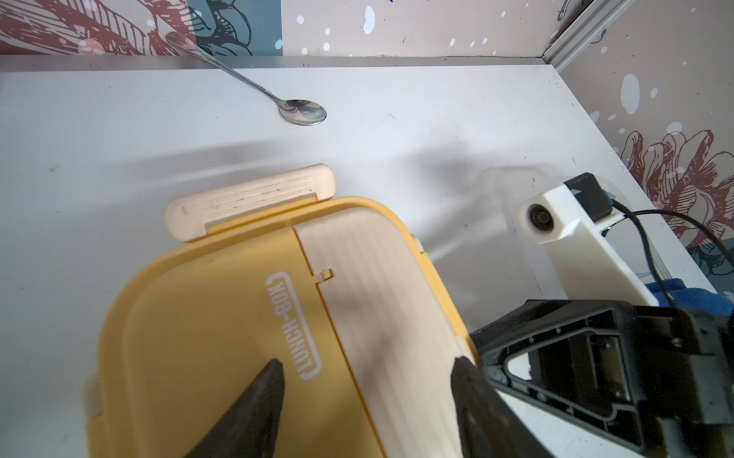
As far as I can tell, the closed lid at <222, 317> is ten centimetres from the camera.
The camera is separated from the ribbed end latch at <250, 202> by twelve centimetres.
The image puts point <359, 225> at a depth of fourteen centimetres.
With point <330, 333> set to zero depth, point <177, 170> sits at nine centimetres.
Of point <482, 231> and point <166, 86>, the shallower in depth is point <166, 86>.
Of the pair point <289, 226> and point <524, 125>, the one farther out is point <524, 125>.
